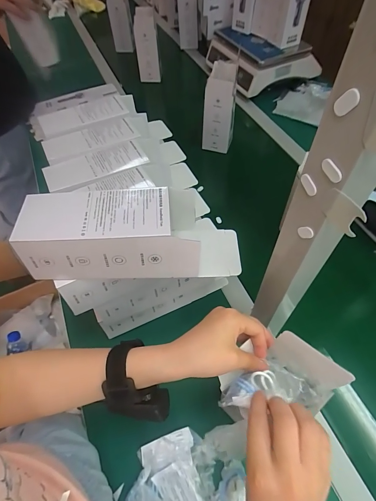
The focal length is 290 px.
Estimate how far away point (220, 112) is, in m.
0.718
